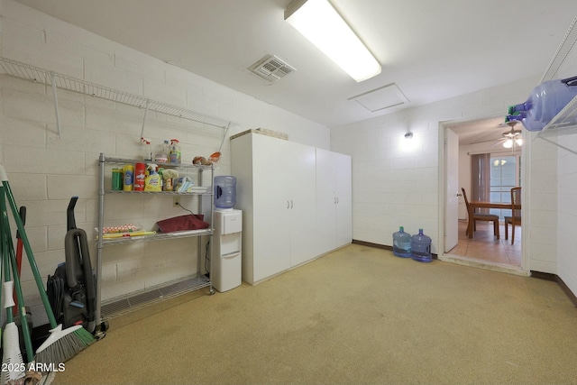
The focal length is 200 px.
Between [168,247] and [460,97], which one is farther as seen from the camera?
[460,97]

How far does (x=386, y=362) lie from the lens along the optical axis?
1.26m

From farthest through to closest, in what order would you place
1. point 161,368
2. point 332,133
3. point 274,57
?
point 332,133
point 274,57
point 161,368

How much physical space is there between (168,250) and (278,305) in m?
1.27

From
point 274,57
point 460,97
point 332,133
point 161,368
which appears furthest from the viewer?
point 332,133

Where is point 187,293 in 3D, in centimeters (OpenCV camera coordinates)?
(-105, 105, 211)

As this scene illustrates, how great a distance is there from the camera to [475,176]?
20.8ft

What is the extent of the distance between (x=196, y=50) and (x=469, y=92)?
138 inches

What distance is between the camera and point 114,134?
1.83 metres

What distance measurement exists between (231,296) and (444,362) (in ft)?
5.70

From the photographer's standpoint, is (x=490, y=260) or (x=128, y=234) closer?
(x=128, y=234)

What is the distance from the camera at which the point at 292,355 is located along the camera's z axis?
1.31 metres

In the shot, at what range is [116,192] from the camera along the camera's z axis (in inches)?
65.1

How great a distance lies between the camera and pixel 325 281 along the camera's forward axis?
236cm

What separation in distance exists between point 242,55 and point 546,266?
4.11 metres

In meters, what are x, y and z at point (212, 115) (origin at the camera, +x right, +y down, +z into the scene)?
(-0.91, -0.91, 2.41)

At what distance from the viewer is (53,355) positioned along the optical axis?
47.2 inches

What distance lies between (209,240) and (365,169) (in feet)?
9.71

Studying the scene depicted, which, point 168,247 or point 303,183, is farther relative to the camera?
point 303,183

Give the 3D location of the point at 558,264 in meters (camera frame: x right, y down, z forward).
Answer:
(3.00, 0.80, 2.25)

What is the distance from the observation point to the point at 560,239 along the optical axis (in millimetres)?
2199

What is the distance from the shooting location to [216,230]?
2191 millimetres

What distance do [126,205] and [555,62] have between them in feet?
11.7
